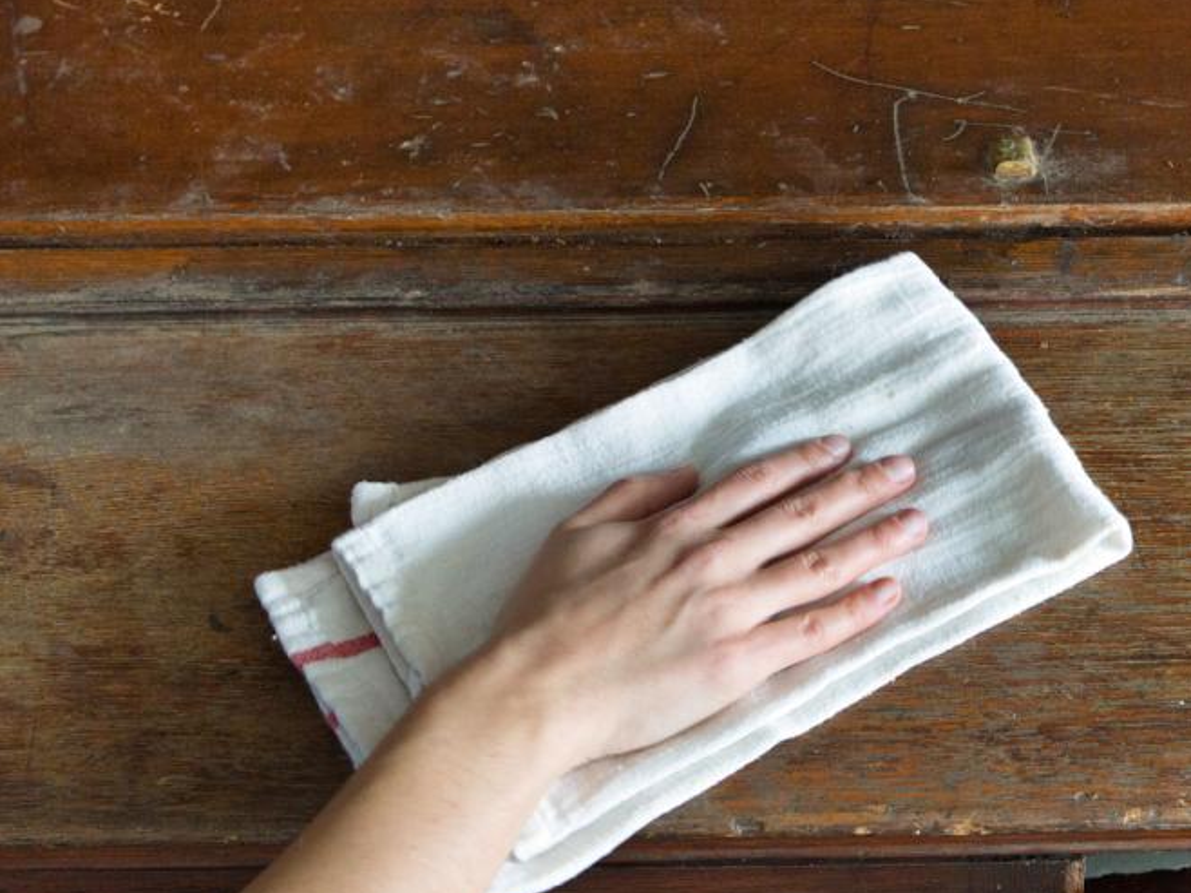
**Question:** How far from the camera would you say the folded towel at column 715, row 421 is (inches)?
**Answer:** Close to 37.3 inches.

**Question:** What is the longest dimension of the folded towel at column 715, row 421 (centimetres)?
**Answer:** 27.0 centimetres.

